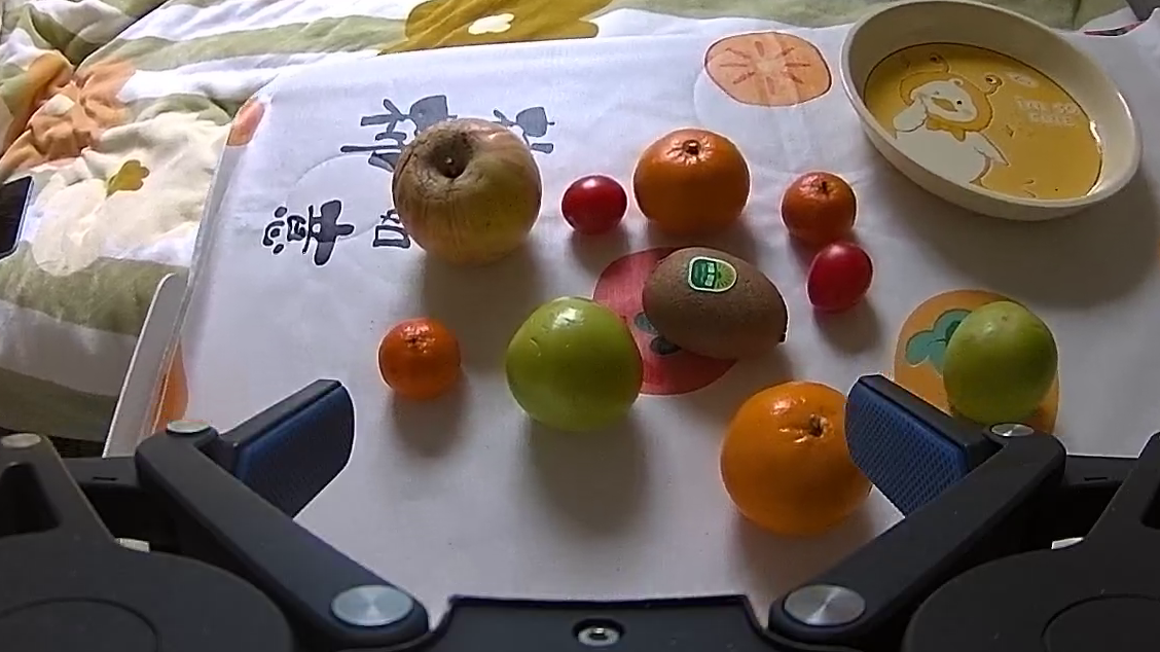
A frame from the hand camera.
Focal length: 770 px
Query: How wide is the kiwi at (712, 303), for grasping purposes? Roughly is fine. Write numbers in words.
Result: Five centimetres
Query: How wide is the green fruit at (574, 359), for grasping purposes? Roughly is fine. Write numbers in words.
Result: Five centimetres
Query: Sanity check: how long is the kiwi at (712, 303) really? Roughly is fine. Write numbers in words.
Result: Seven centimetres
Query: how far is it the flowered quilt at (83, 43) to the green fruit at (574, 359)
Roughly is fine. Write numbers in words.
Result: One hundred two centimetres
